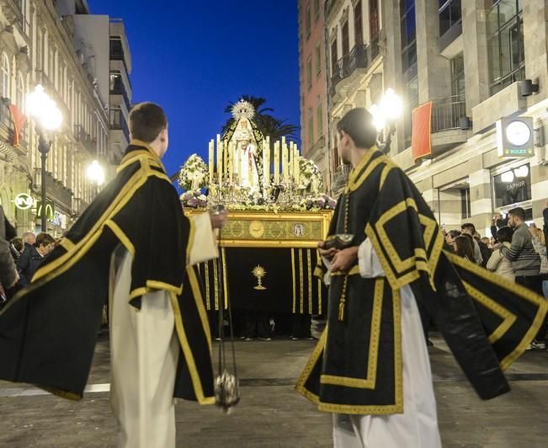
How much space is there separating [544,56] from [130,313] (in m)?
12.6

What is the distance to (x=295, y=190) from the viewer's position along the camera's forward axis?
10211 millimetres

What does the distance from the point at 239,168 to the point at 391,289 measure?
7146 millimetres

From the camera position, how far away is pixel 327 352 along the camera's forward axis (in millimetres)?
3648

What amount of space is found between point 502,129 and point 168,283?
1237 centimetres

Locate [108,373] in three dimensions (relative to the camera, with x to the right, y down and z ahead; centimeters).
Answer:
(-178, 161, 768)

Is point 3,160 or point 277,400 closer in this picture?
point 277,400

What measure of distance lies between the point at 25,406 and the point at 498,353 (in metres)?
4.04

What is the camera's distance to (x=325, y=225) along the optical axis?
9.84 m

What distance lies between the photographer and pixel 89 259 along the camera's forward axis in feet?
12.0

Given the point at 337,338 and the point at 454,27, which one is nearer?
the point at 337,338

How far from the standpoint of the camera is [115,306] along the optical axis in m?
3.72

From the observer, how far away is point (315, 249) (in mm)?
9945

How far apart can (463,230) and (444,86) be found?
34.2 feet

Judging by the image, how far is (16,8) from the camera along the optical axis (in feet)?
75.7

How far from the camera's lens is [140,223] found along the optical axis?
11.8 ft

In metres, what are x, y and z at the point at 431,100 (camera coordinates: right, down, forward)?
(4.31, -3.38, 19.55)

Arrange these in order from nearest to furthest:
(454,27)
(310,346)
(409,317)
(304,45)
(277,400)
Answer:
(409,317) → (277,400) → (310,346) → (454,27) → (304,45)

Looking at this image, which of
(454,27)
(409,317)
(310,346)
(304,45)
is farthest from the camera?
(304,45)

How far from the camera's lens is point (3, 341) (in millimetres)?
3611

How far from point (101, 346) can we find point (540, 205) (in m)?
8.98

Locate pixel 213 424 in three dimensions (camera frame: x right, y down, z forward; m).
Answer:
(-0.45, 1.47, 5.25)

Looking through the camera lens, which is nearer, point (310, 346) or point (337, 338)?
point (337, 338)
